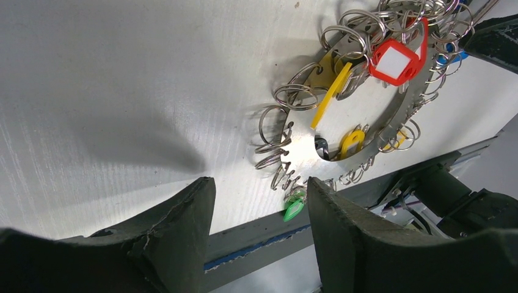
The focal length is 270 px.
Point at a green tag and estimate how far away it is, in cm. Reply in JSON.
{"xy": [295, 207], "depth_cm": 25.4}
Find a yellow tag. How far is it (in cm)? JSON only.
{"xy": [353, 140], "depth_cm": 22.4}
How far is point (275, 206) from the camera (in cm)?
24.1
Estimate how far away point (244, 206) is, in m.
0.21
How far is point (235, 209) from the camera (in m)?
0.21
